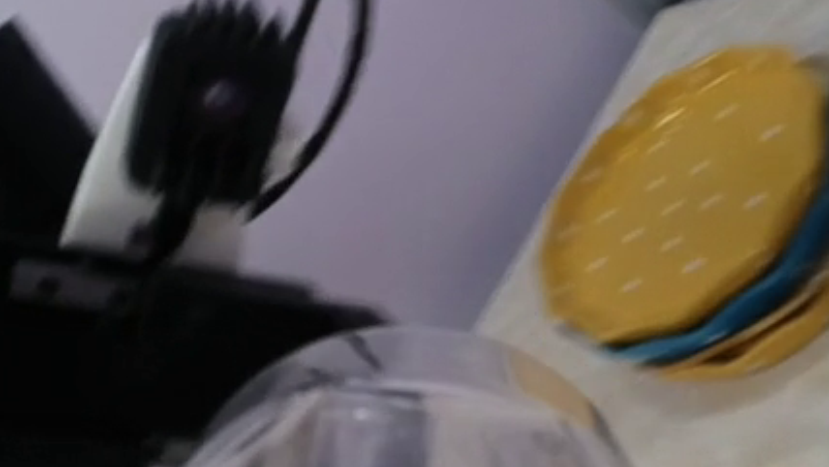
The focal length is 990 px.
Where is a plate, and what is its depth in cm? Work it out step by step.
Position in the image: (690, 192)
Edges: (564, 320), (812, 72)
Size in pixels = √((812 − 564)² + (320 − 72)²) = 351 px
Physical size ≈ 18.6 cm
Distance from the camera = focal length × physical size / size in pixels = 990 × 18.6 / 351 = 52.5 cm
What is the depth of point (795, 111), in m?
0.484
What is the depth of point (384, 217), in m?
0.807
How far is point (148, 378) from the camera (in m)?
0.268
